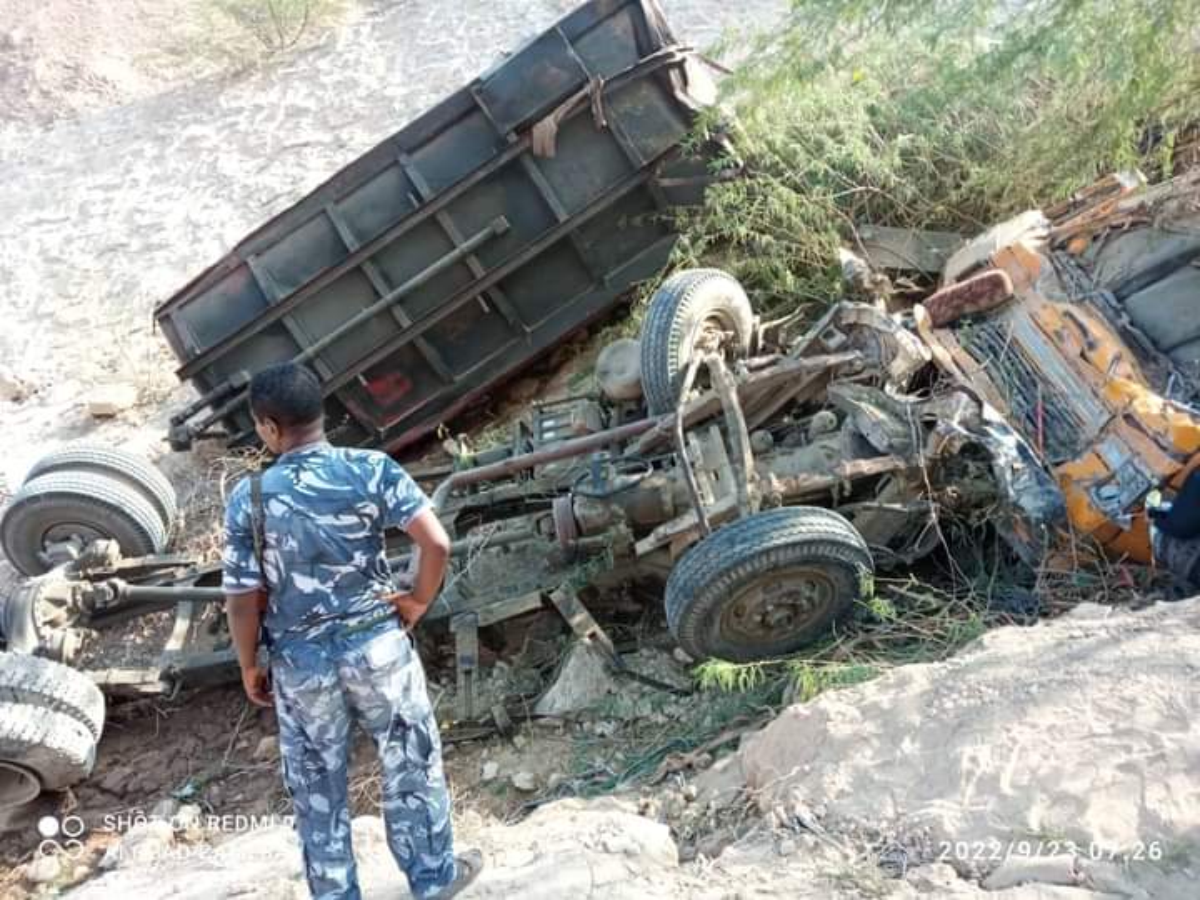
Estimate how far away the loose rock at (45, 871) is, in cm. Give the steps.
Edge pixels: (25, 869), (62, 869)
Actual size ~ 16.7 cm
Size in pixels = 62 - 25 = 37 px
Focal length ~ 990 px
Depth = focal length * actual size / size in pixels = 990 * 16.7 / 37 = 446.8 cm
